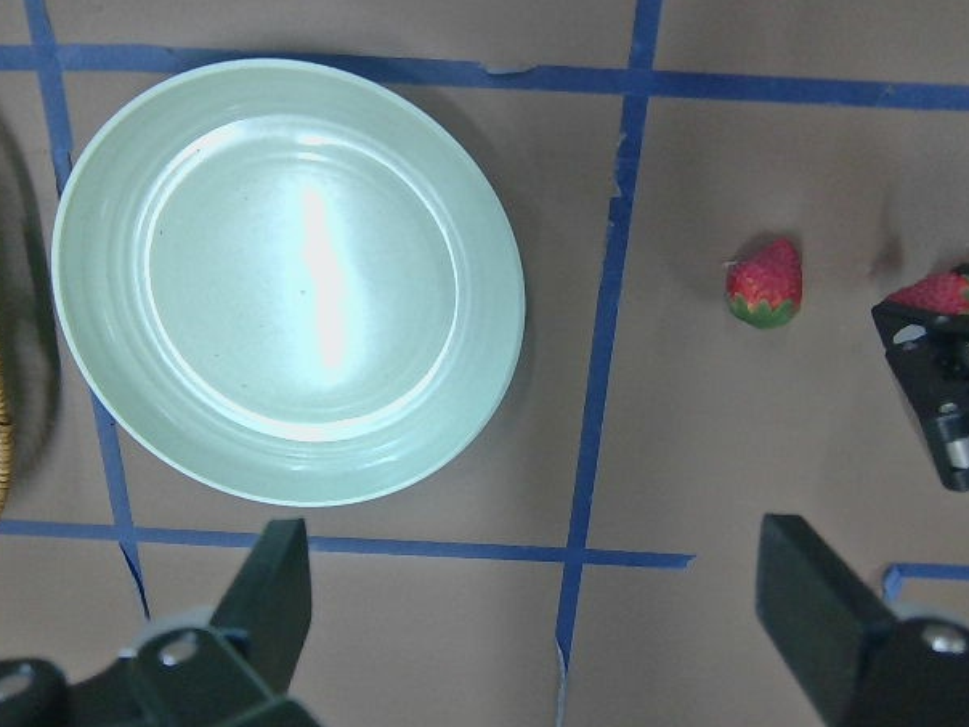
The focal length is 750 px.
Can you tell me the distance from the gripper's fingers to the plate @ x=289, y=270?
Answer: about 20.7 cm
